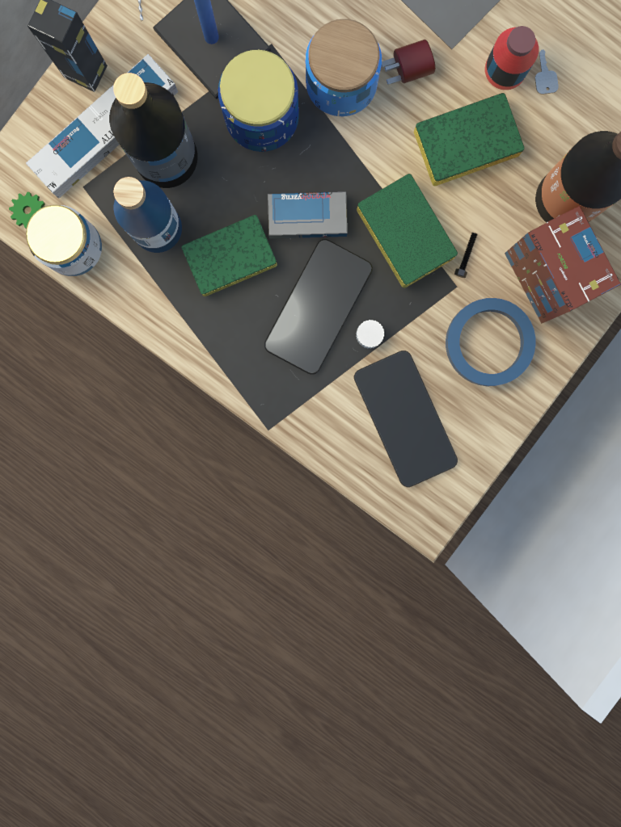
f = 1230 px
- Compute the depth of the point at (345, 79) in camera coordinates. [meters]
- 1.37 metres
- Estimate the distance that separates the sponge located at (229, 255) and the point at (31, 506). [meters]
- 0.82 metres
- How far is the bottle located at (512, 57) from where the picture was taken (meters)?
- 1.38 metres
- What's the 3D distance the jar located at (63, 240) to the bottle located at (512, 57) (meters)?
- 0.54 metres
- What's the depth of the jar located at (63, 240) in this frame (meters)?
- 1.37 metres
